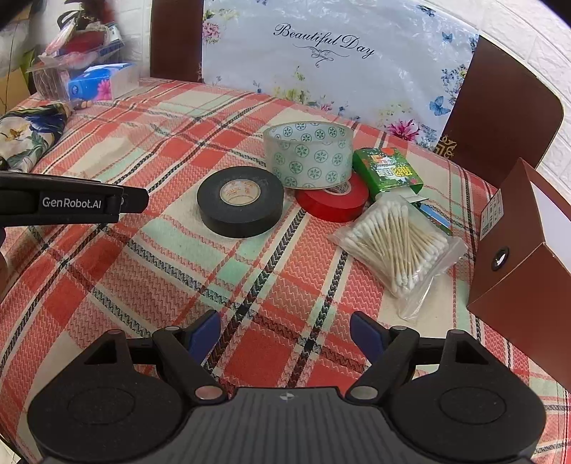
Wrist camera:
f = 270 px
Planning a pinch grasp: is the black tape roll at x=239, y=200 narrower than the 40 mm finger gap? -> No
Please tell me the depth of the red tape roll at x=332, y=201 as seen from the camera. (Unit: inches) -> Around 9.0 in
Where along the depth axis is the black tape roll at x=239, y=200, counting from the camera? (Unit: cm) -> Around 21.4 cm
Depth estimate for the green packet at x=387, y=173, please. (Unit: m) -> Around 0.243 m
